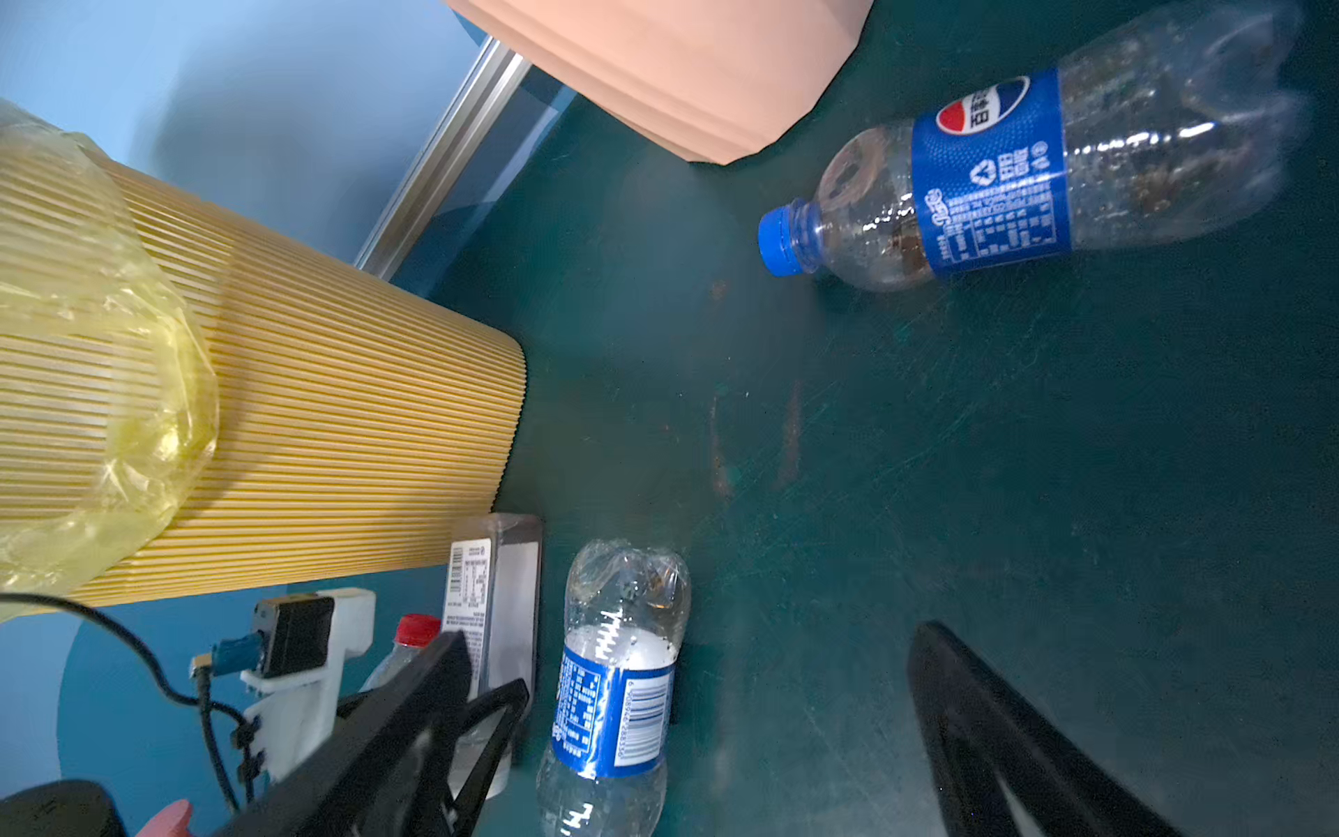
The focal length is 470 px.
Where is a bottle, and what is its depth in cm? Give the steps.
Pixel: (602, 768)
Endpoints: (558, 686), (669, 700)
Size in pixels = sqrt((669 - 558)^2 + (700 - 686)^2) = 112 px
True size ≈ 5.3 cm
Depth = focal length * true size / size in pixels = 470 * 5.3 / 112 = 22.2 cm
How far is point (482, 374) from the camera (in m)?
0.371
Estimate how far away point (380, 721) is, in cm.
6.9
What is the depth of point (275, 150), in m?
0.424
